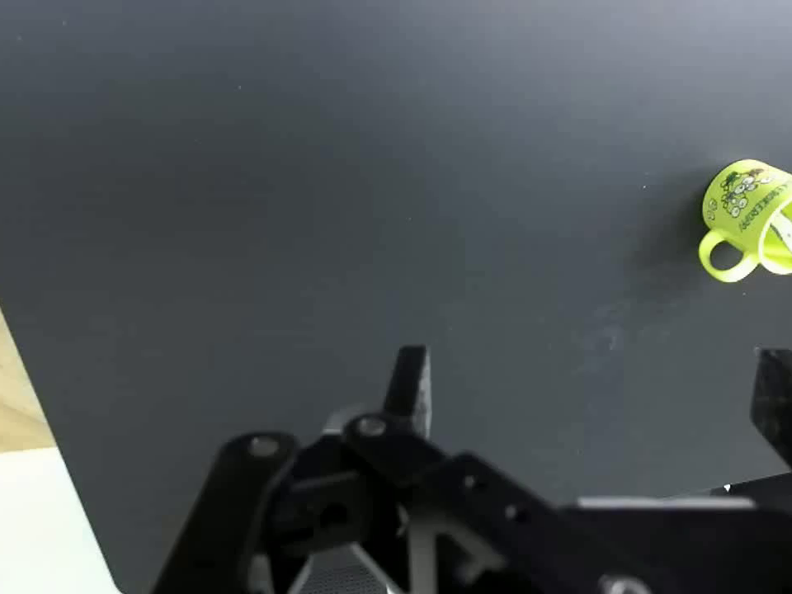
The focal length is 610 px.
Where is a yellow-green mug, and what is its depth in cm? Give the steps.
Position in the image: (755, 192)
Edges: (746, 274), (787, 173)
Size in pixels = √((787 − 746)² + (274 − 173)²) = 109 px
Real size ≈ 10.3 cm
Distance = focal length × real size / size in pixels = 610 × 10.3 / 109 = 57.6 cm
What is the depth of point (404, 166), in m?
0.53
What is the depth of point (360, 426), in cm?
11.4
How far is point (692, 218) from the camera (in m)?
0.65
